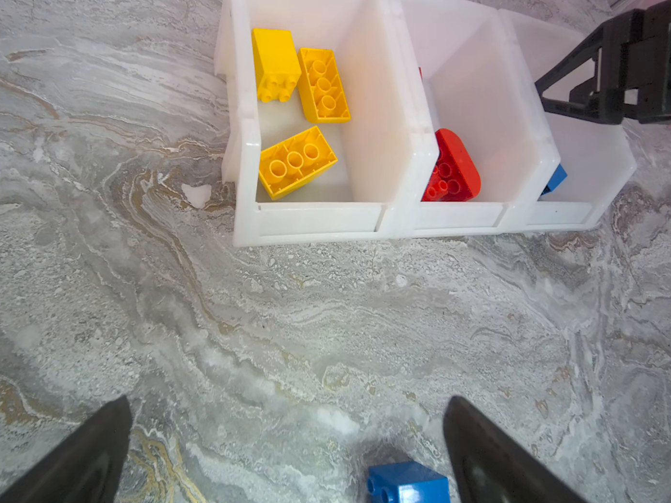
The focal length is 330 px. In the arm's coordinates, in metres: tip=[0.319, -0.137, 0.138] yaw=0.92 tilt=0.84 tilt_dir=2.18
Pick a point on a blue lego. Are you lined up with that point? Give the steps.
Blue lego: at (408, 489)
Going straight down, the gripper lands at: (219, 378)
Gap right in the picture ≈ 0.113 m
Gap up in the picture ≈ -0.060 m
Picture right, in the arm's axes = (cos(yaw), sin(yaw)) = (cos(0.92), sin(0.92)) = (0.606, 0.796)
Picture up, in the arm's axes = (-sin(yaw), cos(yaw)) = (-0.796, 0.606)
Move = gap right × picture right + gap up × picture up = 0.113 × (0.606, 0.796) + (-0.060) × (-0.796, 0.606) = (0.116, 0.054) m
Target = tip + move = (0.319, -0.137) + (0.116, 0.054) = (0.435, -0.083) m
Length of the move = √(0.116² + 0.054²) = 0.128 m
Lined up (within 0.02 m)? 0.128 ≥ 0.02, so no
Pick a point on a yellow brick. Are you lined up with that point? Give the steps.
Yellow brick: at (273, 43)
Going straight down, the gripper lands at: (219, 378)
Gap right in the picture ≈ 0.022 m
Gap up in the picture ≈ 0.227 m
Picture right, in the arm's axes = (cos(yaw), sin(yaw)) = (cos(0.92), sin(0.92)) = (0.606, 0.796)
Picture up, in the arm's axes = (-sin(yaw), cos(yaw)) = (-0.796, 0.606)
Move = gap right × picture right + gap up × picture up = 0.022 × (0.606, 0.796) + 0.227 × (-0.796, 0.606) = (-0.167, 0.155) m
Target = tip + move = (0.319, -0.137) + (-0.167, 0.155) = (0.152, 0.018) m
Length of the move = √((-0.167)² + 0.155²) = 0.228 m
Lined up (within 0.02 m)? 0.228 ≥ 0.02, so no
